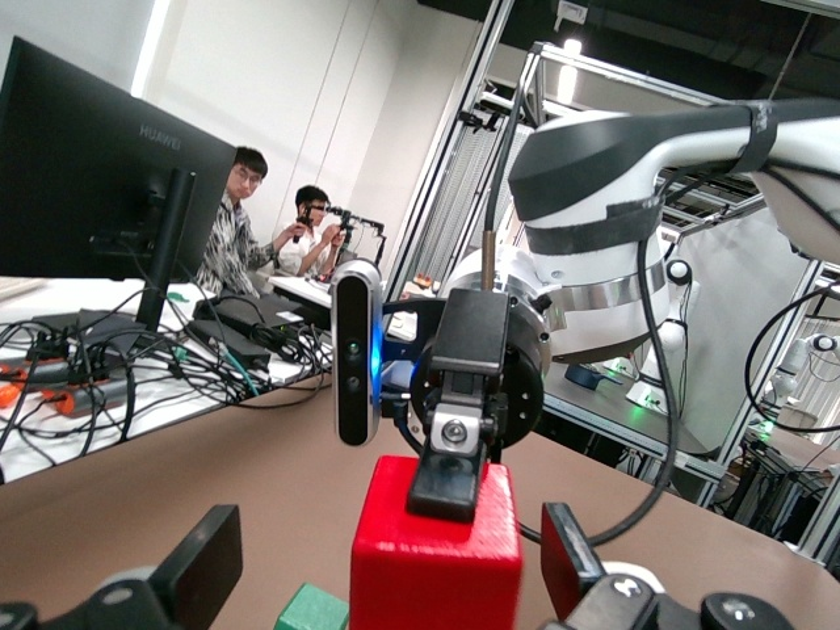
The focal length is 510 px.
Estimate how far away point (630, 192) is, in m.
0.351
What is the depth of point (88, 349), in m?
0.690
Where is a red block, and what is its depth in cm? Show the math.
Pixel: (424, 571)
Opposite edges: (354, 542), (519, 546)
Apparent size = √((519 − 354)² + (546 − 542)²) = 165 px
Actual size ≈ 4.6 cm
Depth = focal length × actual size / apparent size = 510 × 4.6 / 165 = 14.2 cm
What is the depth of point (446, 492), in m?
0.153
